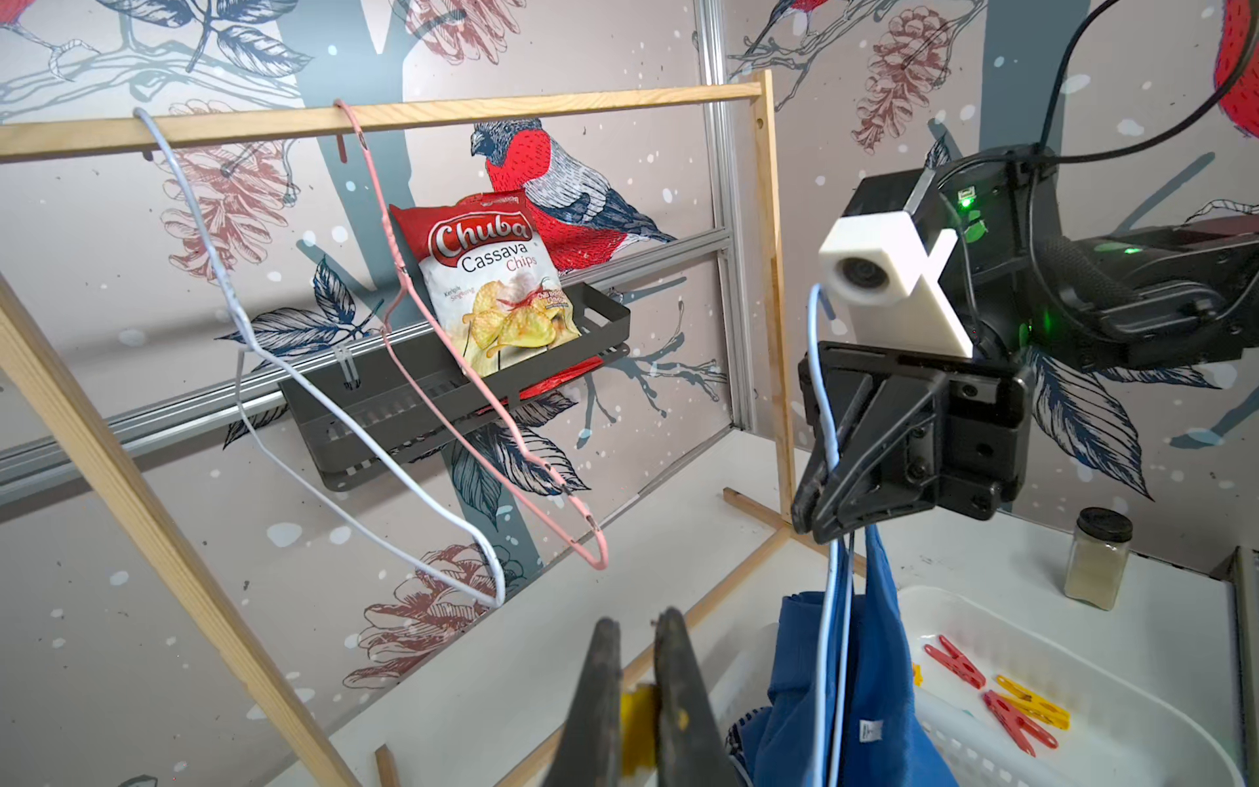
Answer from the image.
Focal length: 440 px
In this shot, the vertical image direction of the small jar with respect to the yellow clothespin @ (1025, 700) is up.
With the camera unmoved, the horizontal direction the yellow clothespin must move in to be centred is left.
